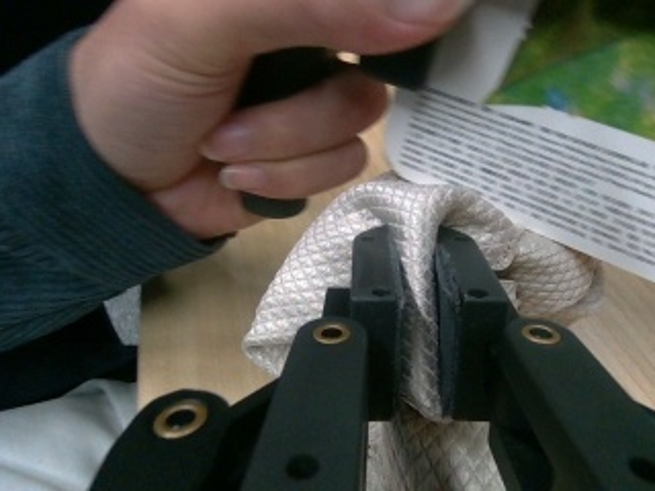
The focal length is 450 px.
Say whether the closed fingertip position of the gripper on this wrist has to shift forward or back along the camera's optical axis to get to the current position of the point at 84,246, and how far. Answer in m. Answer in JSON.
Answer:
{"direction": "forward", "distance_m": 0.034}

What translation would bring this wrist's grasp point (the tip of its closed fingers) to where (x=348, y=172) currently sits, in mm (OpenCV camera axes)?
(-12, -29, 25)

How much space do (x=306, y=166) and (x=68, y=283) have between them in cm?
9.9

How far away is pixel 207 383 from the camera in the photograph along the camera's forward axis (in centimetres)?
19.8

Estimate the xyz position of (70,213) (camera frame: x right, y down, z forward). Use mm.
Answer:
(-76, -9, 138)

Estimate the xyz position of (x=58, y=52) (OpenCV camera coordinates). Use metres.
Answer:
(-0.071, -0.051, 0.123)

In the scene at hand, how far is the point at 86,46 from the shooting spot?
0.115m

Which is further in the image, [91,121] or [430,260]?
[91,121]

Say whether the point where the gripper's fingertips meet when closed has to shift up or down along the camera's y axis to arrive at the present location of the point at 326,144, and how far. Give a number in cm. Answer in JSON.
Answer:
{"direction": "up", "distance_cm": 3.5}

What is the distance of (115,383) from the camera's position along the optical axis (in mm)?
293

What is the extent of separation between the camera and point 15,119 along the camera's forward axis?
0.425 feet

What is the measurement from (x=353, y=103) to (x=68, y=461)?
227 millimetres

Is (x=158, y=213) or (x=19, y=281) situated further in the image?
(x=19, y=281)

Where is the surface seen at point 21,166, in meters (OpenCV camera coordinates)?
(-0.085, -0.022, 0.131)

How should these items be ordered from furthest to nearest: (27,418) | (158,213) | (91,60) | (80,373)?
(80,373)
(27,418)
(158,213)
(91,60)

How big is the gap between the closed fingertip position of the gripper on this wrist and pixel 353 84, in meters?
0.052

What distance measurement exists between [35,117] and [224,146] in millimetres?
52

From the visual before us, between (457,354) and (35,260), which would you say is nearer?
(457,354)

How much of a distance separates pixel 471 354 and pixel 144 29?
0.315ft

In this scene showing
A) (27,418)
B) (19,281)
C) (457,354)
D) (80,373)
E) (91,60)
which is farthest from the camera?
(80,373)

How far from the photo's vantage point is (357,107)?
12.1 centimetres

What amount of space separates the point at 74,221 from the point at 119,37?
0.060m

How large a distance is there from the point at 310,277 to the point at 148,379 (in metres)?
0.136

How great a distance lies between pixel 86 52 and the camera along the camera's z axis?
11.5 cm

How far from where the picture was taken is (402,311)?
7.8 cm

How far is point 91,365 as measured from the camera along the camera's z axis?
0.306 metres

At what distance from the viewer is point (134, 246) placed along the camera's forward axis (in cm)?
14.8
